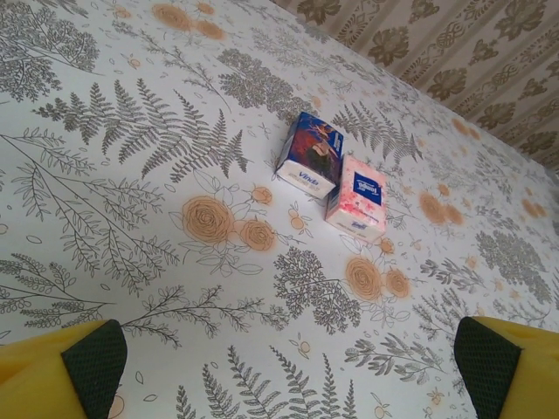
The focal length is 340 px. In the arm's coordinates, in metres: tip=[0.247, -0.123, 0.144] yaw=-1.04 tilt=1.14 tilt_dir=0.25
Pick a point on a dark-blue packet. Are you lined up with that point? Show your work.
Dark-blue packet: pixel (310, 155)
Where the gripper would land if it went straight down: (168, 391)
Offset right in the image: about 0.084 m
Offset up in the image: about 0.191 m
Image right, in the arm's axes = (cos(yaw), sin(yaw)) = (cos(-1.04), sin(-1.04)) = (0.506, -0.862)
Image up, in the arm's axes = (-sin(yaw), cos(yaw)) = (0.862, 0.506)
Move = offset right * image right + offset up * image up = 0.084 * (0.506, -0.862) + 0.191 * (0.862, 0.506) = (0.207, 0.024) m
Target = tip + move = (0.247, -0.123) + (0.207, 0.024) = (0.454, -0.099) m
Distance to move = sqrt(0.207^2 + 0.024^2) = 0.208 m
Lined up (within 0.02 m)? 0.208 >= 0.02, so no
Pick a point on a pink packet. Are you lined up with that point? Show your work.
Pink packet: pixel (360, 196)
Where the gripper would land if it went straight down: (168, 391)
Offset right in the image: about 0.136 m
Offset up in the image: about 0.163 m
Image right, in the arm's axes = (cos(yaw), sin(yaw)) = (cos(-1.04), sin(-1.04)) = (0.506, -0.862)
Image up, in the arm's axes = (-sin(yaw), cos(yaw)) = (0.862, 0.506)
Move = offset right * image right + offset up * image up = 0.136 * (0.506, -0.862) + 0.163 * (0.862, 0.506) = (0.209, -0.035) m
Target = tip + move = (0.247, -0.123) + (0.209, -0.035) = (0.456, -0.158) m
Distance to move = sqrt(0.209^2 + (-0.035)^2) = 0.212 m
Lined up (within 0.02 m)? 0.212 >= 0.02, so no
